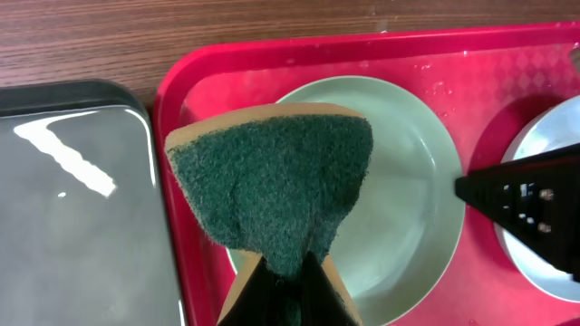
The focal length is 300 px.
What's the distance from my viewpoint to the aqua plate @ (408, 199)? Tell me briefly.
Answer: The camera sees the aqua plate @ (408, 199) at a depth of 240 millimeters.
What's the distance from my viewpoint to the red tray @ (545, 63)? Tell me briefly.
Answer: The camera sees the red tray @ (545, 63) at a depth of 264 millimeters.
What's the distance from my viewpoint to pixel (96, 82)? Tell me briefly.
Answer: The camera sees pixel (96, 82) at a depth of 159 millimeters.
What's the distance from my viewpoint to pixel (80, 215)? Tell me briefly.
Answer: The camera sees pixel (80, 215) at a depth of 187 millimeters.
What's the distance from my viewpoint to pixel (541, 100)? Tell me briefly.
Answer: The camera sees pixel (541, 100) at a depth of 266 millimeters.
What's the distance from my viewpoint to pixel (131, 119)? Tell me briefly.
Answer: The camera sees pixel (131, 119) at a depth of 190 millimeters.
